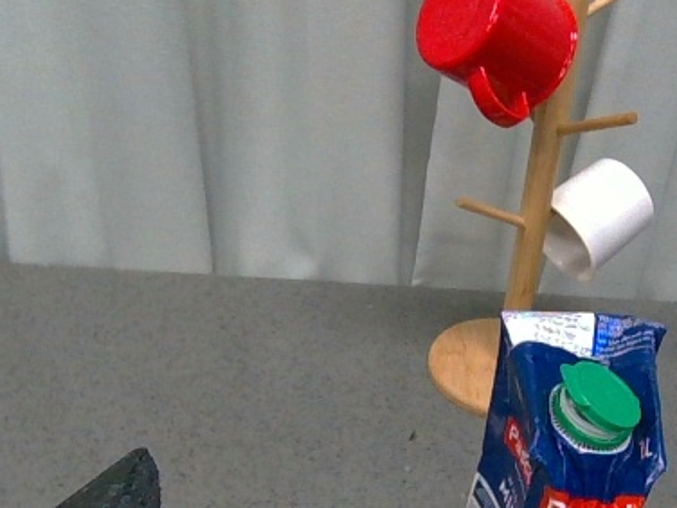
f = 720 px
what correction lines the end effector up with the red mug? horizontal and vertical 0.05 meters to the right, 0.02 meters up
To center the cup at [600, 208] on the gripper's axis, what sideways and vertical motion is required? 0.14 meters to the right, 0.10 meters down
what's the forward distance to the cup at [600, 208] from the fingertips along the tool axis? 0.41 meters
